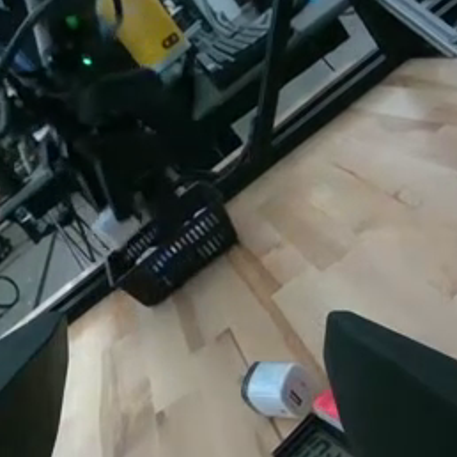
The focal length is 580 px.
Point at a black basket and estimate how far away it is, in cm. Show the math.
Position in the image: (170, 250)
Endpoints: (126, 289), (222, 206)
Size in pixels = sqrt((222 - 126)^2 + (289 - 206)^2) = 127 px
True size: about 13.7 cm
Distance = focal length * true size / size in pixels = 580 * 13.7 / 127 = 62.6 cm
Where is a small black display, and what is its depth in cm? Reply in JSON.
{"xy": [312, 454], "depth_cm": 30.3}
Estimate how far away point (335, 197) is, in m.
0.558
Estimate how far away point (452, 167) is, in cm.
45.6
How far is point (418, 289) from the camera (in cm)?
37.0
